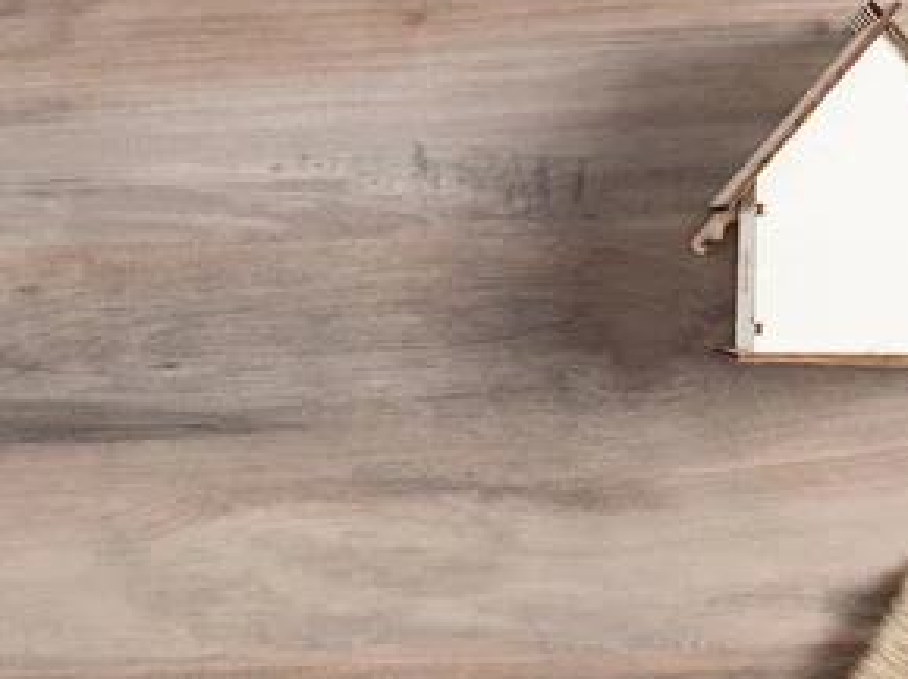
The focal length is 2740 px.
Question: If you measured straight from the wooden house model seen at column 875, row 218 to the house model roof seen at column 821, row 92 with a ruler, what would you get?
Answer: about 48 mm

Question: Measure the spot at column 375, row 202 to the spot at column 4, row 570, straight line.
Answer: about 191 mm

Question: What's the distance between the spot at column 743, row 542 and the spot at column 139, row 83?
Answer: about 278 mm

